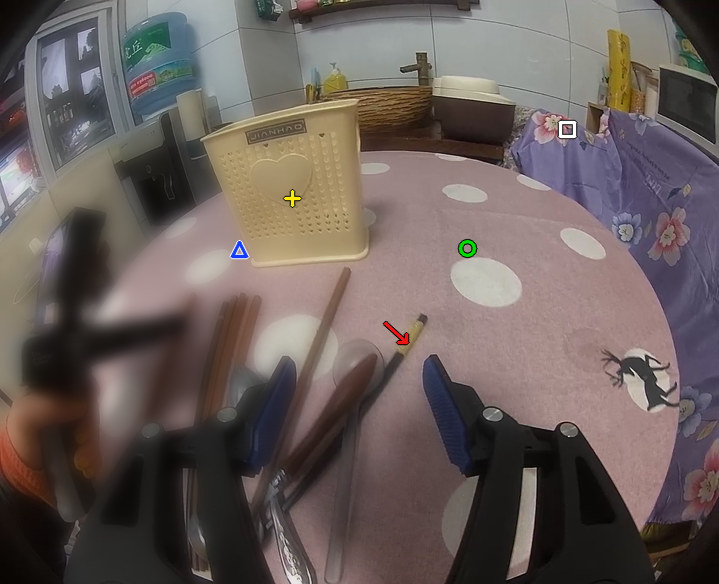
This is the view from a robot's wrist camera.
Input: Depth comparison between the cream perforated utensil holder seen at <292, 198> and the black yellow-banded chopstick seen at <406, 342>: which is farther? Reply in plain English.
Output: The cream perforated utensil holder, I'd say.
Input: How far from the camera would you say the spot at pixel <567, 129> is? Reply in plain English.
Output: It's 484mm away.
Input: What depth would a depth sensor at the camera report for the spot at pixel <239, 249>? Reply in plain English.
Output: Somewhere near 334mm.
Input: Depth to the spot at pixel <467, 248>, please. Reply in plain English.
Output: Roughly 283mm from the viewpoint.
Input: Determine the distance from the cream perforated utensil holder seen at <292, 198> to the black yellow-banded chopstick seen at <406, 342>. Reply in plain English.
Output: Estimated: 161mm.
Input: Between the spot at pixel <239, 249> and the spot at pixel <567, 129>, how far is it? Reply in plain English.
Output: 821mm
